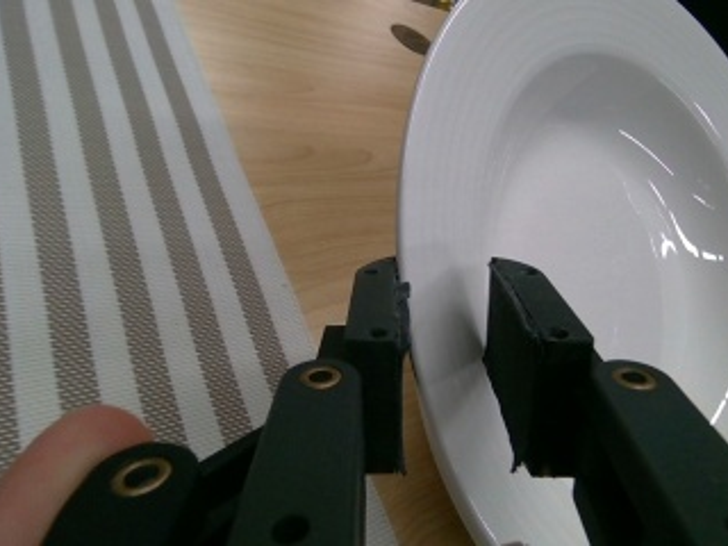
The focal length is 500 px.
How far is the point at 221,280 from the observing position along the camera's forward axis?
0.721 feet

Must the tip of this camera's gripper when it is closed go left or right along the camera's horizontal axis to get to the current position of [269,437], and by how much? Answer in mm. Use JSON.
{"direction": "left", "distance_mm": 30}

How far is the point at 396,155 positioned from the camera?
1.109 feet

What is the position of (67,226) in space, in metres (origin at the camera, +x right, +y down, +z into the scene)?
(-0.117, -0.019, 0.205)

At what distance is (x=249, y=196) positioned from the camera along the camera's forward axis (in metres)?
0.256

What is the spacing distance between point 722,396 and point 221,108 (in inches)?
11.17

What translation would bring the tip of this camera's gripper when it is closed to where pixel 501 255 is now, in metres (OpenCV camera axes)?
(0.025, -0.013, 0.043)

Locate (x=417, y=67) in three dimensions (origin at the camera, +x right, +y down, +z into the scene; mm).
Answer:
(48, -184, 438)

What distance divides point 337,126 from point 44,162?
16.9cm

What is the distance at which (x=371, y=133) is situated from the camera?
1.123 ft

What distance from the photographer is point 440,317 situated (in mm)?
98

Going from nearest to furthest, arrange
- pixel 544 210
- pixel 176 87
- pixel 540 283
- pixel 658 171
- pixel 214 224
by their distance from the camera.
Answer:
pixel 540 283 < pixel 544 210 < pixel 658 171 < pixel 214 224 < pixel 176 87

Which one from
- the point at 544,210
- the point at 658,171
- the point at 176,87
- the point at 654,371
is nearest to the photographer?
the point at 654,371

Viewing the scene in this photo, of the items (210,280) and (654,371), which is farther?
(210,280)

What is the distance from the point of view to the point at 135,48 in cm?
28.7

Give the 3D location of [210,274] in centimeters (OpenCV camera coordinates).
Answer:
(-6.6, 0.1, 21.9)

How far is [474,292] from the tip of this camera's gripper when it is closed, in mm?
7

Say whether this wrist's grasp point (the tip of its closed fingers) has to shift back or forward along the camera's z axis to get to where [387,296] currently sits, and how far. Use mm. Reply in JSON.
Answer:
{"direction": "back", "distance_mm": 26}

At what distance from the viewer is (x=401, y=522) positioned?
18.8 centimetres

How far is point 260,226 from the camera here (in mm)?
248

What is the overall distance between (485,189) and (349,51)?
31.2 centimetres

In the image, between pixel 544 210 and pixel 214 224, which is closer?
pixel 544 210

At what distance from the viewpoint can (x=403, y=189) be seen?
99mm

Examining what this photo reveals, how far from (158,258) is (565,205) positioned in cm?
16.4

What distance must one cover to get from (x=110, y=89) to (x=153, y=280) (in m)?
0.118

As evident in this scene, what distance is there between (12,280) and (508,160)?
178 millimetres
